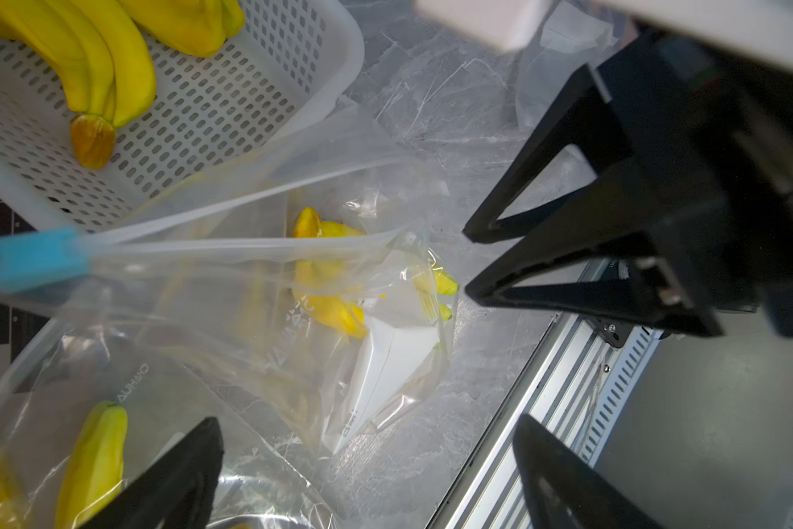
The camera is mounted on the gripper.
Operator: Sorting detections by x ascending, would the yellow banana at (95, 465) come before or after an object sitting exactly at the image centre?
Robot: Before
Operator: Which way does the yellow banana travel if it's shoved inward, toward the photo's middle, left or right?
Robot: Right
